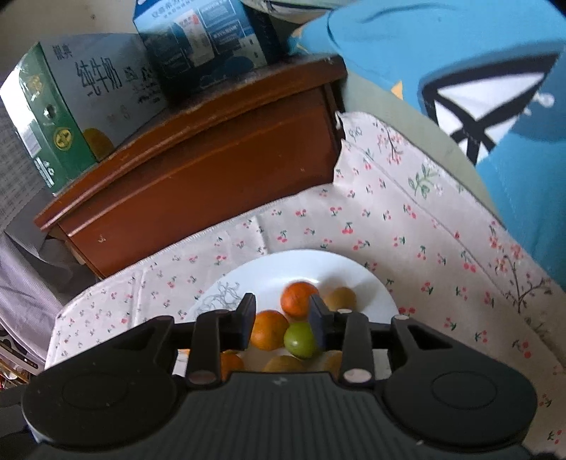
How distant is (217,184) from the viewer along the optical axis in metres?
0.336

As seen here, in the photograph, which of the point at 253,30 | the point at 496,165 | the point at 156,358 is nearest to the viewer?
the point at 156,358

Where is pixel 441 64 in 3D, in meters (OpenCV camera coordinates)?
(0.100, -0.106, 0.113)

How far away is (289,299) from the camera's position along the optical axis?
0.217m

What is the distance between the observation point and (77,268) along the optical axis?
1.667 ft

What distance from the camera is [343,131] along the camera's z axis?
32.4cm

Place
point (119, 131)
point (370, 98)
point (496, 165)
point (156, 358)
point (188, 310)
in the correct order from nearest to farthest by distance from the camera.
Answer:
point (156, 358), point (496, 165), point (370, 98), point (188, 310), point (119, 131)

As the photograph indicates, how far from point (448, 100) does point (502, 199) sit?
0.227ft

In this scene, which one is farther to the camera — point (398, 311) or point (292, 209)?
point (292, 209)

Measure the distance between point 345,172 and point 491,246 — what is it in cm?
21.9

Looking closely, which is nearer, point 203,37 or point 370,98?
point 370,98

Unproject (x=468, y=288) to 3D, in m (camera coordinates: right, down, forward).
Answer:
(0.148, 0.040, 0.165)

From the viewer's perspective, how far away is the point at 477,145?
114mm

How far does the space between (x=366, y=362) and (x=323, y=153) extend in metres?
0.313

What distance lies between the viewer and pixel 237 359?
0.633 ft

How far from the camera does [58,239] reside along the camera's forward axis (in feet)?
1.530

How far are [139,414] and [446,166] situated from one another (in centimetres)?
20.9

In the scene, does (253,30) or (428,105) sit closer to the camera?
(428,105)

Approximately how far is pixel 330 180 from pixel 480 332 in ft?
0.904

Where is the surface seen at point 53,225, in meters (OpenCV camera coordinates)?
(-0.369, -0.019, 0.312)

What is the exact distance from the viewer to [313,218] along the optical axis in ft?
1.057

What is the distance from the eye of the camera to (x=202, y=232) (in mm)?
369

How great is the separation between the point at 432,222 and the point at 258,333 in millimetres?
170
